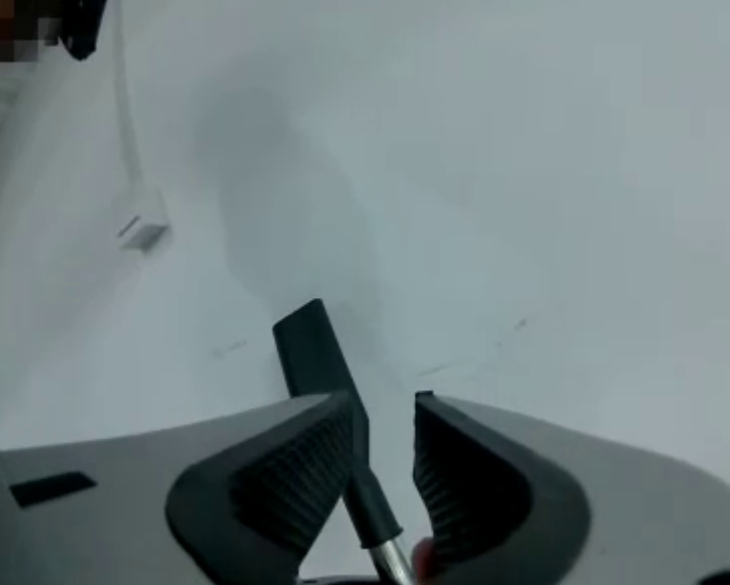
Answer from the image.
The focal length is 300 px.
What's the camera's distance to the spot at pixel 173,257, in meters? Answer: 0.448 m.
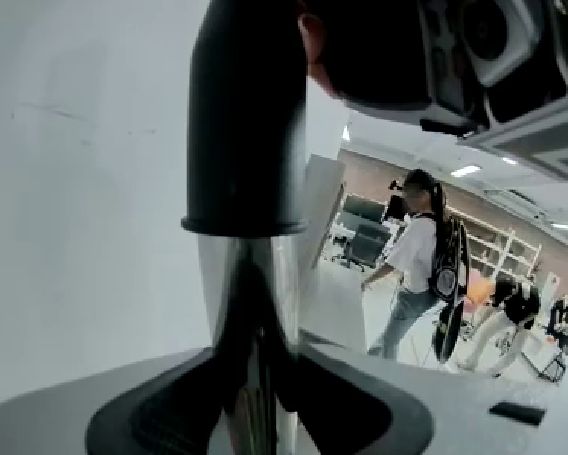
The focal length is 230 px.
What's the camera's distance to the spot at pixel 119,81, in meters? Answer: 0.193 m.
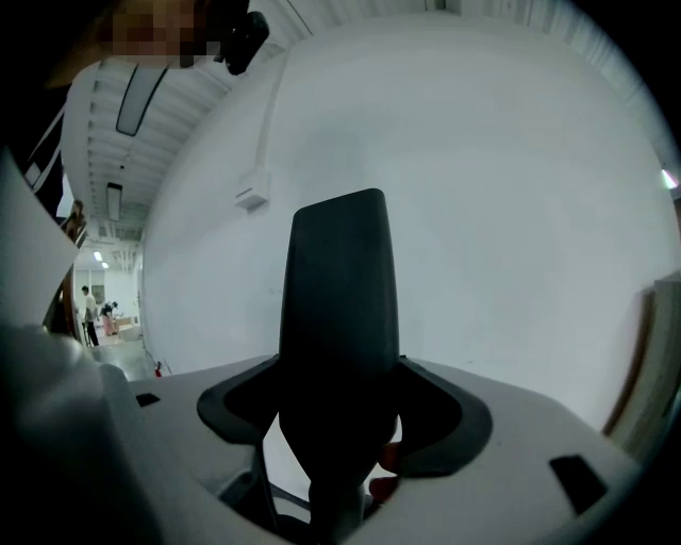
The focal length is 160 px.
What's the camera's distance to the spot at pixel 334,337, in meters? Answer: 0.093 m.
